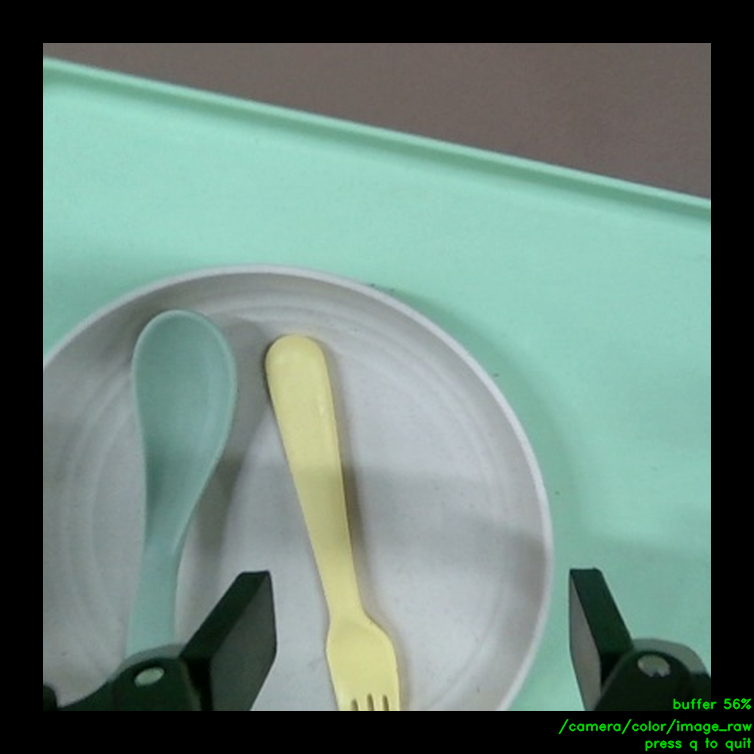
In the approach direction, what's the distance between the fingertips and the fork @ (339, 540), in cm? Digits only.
7.5

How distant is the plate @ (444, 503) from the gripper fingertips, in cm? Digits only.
8.3

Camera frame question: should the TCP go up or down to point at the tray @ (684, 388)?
up

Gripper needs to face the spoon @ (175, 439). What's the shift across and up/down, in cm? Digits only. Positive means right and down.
[-9.0, -2.2]

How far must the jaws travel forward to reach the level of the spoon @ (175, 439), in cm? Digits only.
7.1

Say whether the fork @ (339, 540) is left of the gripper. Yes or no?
yes

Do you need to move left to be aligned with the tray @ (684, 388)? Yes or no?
no

